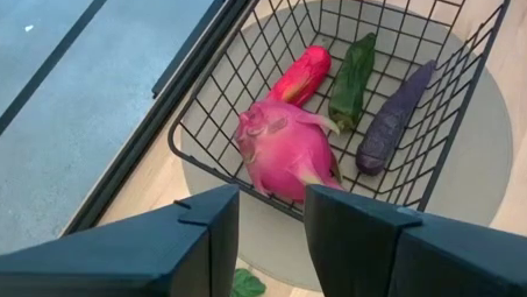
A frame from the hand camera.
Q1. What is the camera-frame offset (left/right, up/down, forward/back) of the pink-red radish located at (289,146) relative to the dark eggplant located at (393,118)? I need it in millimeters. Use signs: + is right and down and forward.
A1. -120, 29, -52

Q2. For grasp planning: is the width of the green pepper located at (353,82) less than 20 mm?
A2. no

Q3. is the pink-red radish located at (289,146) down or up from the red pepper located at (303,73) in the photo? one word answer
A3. down

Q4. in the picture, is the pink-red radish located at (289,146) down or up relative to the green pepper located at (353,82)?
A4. down

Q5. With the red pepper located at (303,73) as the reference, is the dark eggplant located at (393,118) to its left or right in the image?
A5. right

